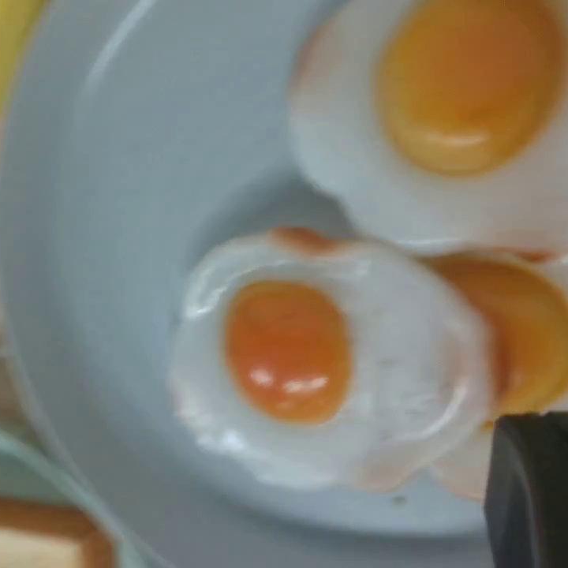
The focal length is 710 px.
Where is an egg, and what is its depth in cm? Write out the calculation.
Pixel: (330, 381)
Opposite edges: (176, 336), (492, 394)
Size in pixels = sqrt((492 - 176)**2 + (394 - 336)**2) = 321 px
Real size ~ 8.1 cm
Distance from the camera = focal length * real size / size in pixels = 710 * 8.1 / 321 = 17.9 cm
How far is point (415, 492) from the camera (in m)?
0.177
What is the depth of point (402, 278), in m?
0.161
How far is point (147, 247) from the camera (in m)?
0.195
